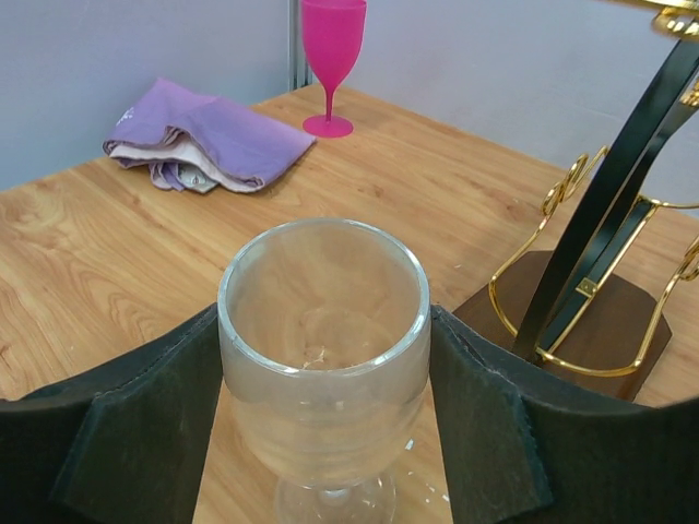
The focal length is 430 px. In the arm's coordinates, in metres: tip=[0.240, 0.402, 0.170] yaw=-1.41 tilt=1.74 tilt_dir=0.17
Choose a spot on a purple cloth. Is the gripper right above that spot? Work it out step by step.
Purple cloth: pixel (251, 146)
Spot straight below the gripper: (325, 343)
Error right in the picture: about -0.098 m
Error up in the picture: about 0.374 m
Picture right, in the arm's axes = (cos(yaw), sin(yaw)) = (cos(-1.41), sin(-1.41)) = (0.160, -0.987)
Picture up, in the arm's axes = (-sin(yaw), cos(yaw)) = (0.987, 0.160)
Move = error right * picture right + error up * picture up = -0.098 * (0.160, -0.987) + 0.374 * (0.987, 0.160) = (0.353, 0.157) m
Target = tip + move = (0.240, 0.402) + (0.353, 0.157) = (0.593, 0.559) m
Distance to move = sqrt(0.353^2 + 0.157^2) = 0.386 m
Lined up (within 0.02 m)? 0.386 >= 0.02, so no
